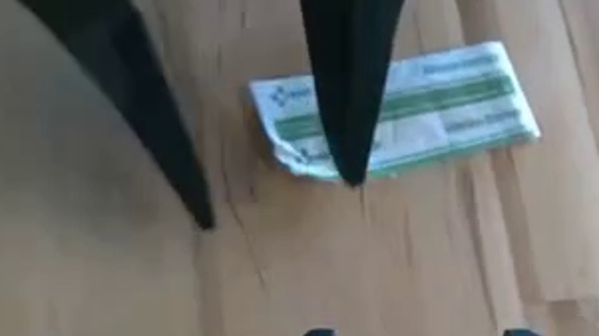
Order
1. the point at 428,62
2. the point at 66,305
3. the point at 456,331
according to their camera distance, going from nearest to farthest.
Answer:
the point at 66,305 < the point at 456,331 < the point at 428,62

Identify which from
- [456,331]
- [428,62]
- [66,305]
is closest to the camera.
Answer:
[66,305]

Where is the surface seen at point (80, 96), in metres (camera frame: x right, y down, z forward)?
(-0.054, -0.017, 0.172)

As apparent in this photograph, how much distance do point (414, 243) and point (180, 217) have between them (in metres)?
0.066

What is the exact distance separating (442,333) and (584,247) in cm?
6.1

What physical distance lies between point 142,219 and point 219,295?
0.088 ft

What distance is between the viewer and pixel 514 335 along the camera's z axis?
0.319 feet

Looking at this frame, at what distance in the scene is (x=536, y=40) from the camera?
0.740 feet

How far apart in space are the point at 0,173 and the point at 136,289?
0.041m

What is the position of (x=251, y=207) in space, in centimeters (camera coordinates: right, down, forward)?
(-1.2, 1.1, 17.4)

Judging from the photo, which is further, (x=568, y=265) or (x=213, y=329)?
(x=568, y=265)

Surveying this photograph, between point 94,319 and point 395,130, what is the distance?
99mm

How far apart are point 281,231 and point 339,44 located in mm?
52

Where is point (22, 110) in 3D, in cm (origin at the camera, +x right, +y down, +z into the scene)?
(-6.6, -1.3, 16.7)

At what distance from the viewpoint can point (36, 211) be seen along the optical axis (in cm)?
15.9

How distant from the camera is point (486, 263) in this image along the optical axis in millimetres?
187

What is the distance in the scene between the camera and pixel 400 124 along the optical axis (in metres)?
0.196

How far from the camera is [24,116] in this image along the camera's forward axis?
0.166m

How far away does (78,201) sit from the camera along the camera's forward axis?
162mm

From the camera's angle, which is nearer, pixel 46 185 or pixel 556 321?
pixel 46 185

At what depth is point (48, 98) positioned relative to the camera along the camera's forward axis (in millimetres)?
170

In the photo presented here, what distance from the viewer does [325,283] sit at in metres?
0.171
